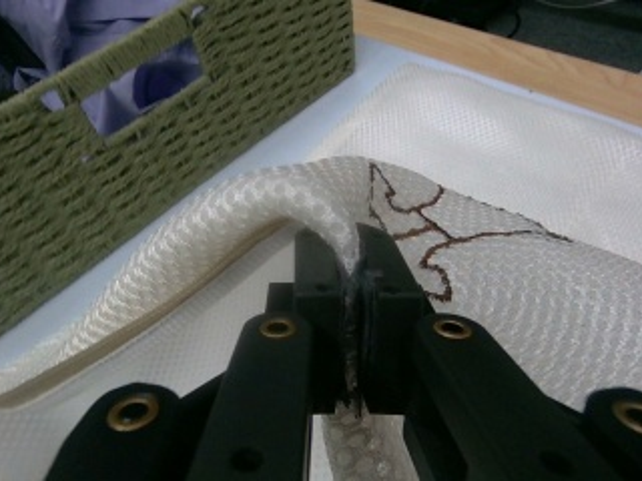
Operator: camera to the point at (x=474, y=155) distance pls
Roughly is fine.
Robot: Maybe 0.32 m.
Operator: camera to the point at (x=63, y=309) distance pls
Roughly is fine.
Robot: Maybe 0.27 m.
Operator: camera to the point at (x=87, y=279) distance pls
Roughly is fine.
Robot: Maybe 0.28 m.
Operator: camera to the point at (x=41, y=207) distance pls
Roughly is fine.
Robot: Maybe 0.24 m.
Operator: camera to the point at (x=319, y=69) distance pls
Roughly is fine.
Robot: Maybe 0.37 m.
